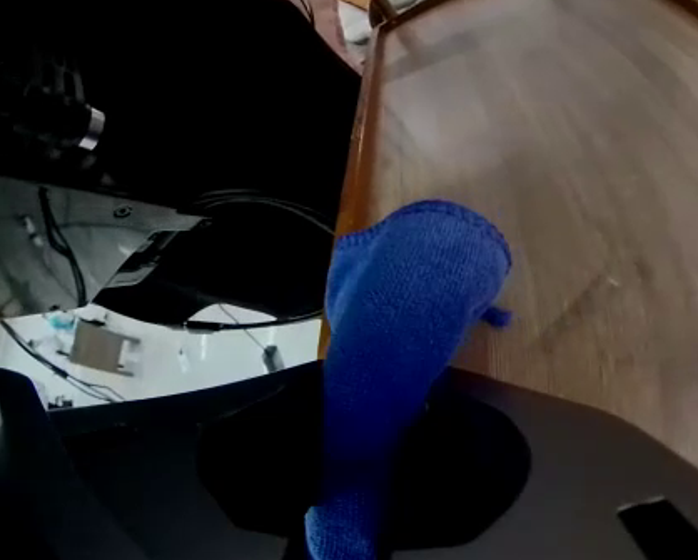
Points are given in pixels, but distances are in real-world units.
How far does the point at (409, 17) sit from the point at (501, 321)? 38.0 cm
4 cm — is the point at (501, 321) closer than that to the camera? No
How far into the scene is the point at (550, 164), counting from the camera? 9.7 cm
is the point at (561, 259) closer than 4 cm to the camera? No
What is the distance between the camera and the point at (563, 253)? 8.9 cm
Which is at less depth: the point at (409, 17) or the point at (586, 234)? The point at (586, 234)
